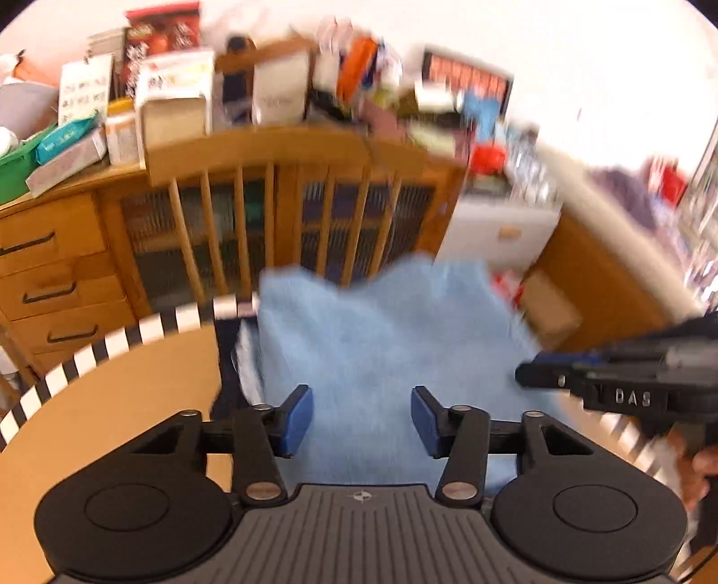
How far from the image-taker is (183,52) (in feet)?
1.194

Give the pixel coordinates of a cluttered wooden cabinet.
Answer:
(54,251)

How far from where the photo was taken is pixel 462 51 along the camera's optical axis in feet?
2.580

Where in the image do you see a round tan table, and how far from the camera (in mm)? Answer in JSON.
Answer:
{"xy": [112, 404], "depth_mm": 251}

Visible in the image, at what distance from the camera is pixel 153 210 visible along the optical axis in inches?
21.37

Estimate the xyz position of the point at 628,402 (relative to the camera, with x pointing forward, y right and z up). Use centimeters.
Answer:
(17.1, 18.1, -6.2)

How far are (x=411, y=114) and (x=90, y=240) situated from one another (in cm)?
66.3

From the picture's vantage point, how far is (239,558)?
1.60 inches

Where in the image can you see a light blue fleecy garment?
(382,332)

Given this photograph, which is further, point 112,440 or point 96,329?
point 96,329

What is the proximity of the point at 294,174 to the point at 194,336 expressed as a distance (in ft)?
1.128

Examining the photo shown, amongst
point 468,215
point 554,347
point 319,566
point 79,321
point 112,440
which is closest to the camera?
point 319,566

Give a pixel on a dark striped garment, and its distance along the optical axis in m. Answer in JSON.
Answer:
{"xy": [229, 359], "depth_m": 0.259}

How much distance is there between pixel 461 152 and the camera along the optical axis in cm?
62.6

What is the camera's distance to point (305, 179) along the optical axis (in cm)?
55.9

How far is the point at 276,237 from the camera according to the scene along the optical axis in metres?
0.632

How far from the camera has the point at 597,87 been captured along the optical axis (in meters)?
0.977

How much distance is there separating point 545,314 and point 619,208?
1.752 ft

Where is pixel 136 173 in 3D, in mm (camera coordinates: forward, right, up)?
(430, -382, 232)

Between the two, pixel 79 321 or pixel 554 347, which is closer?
pixel 79 321

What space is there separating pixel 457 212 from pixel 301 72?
512 mm
